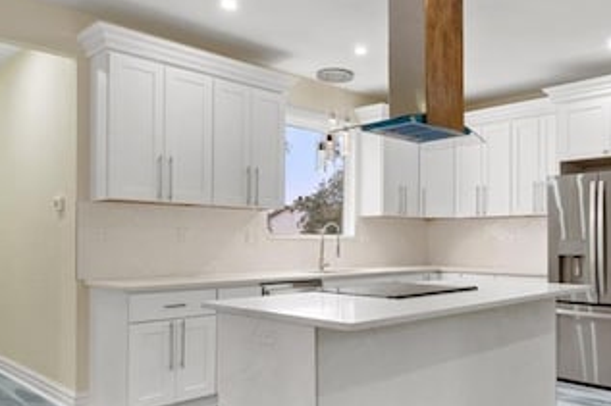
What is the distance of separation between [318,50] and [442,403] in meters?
3.11

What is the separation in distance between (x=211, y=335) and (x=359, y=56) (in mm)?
2581

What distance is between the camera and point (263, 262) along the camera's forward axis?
17.2 feet

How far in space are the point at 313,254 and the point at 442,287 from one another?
245 cm

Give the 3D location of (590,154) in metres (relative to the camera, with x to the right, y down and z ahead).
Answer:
(2.44, -0.42, 4.74)

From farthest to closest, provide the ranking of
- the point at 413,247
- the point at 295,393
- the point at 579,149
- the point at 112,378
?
the point at 413,247 > the point at 579,149 > the point at 112,378 > the point at 295,393

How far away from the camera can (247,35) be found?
465 cm

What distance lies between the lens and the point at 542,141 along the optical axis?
530cm

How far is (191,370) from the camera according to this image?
13.1 ft

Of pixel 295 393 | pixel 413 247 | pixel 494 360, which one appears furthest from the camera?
pixel 413 247

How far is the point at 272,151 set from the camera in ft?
16.1

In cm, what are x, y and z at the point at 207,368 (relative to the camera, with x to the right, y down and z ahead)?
(-65, 114, 409)

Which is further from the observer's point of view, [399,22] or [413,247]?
[413,247]

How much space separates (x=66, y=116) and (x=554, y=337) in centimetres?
372

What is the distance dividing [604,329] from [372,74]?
3.04m

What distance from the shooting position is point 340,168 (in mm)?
5966

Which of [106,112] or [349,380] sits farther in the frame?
[106,112]

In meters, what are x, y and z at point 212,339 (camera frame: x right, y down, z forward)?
(-0.62, 0.95, 4.12)

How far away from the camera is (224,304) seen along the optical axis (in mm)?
2644

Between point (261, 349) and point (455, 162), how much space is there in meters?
4.04

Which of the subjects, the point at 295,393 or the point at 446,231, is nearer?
the point at 295,393

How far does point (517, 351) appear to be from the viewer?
11.1 feet

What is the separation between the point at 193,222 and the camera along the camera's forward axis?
481 cm
